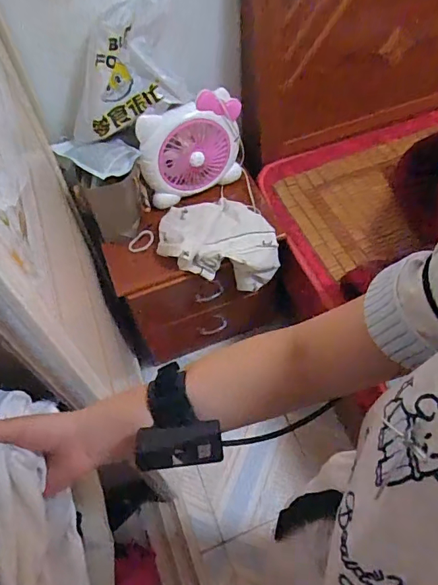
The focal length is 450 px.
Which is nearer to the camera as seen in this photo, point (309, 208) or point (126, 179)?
point (126, 179)

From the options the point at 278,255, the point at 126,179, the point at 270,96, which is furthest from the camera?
the point at 270,96

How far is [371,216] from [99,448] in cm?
97.5

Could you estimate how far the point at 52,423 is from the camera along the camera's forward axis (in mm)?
413

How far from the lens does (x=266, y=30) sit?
3.344 feet

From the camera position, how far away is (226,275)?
44.87 inches

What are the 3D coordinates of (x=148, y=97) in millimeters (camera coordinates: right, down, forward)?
(-160, -439, 1022)

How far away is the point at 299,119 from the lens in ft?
4.49

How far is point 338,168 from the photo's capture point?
50.40 inches

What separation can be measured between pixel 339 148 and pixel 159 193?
22.22 inches

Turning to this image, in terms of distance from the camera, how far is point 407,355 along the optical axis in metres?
0.30

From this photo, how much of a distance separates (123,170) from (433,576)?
3.365 ft

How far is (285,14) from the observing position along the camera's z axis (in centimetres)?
99.0

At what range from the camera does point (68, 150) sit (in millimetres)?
1053

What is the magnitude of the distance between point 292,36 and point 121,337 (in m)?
0.92

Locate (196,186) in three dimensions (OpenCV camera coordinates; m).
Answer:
(-0.059, -0.281, 1.205)

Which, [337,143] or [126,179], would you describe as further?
[337,143]

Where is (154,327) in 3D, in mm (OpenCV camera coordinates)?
(-190, 103, 1345)

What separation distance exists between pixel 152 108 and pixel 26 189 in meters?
0.51

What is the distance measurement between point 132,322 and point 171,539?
588 millimetres

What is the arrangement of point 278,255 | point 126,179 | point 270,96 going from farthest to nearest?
point 270,96 → point 278,255 → point 126,179

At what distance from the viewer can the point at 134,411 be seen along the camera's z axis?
416 millimetres
